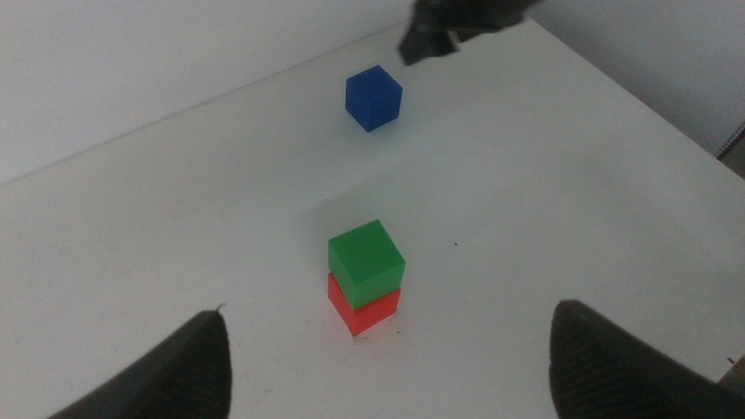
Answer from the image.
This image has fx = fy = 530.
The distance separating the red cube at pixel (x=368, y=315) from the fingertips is 37.5 centimetres.
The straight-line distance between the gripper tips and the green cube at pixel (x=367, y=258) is 31.9 centimetres.
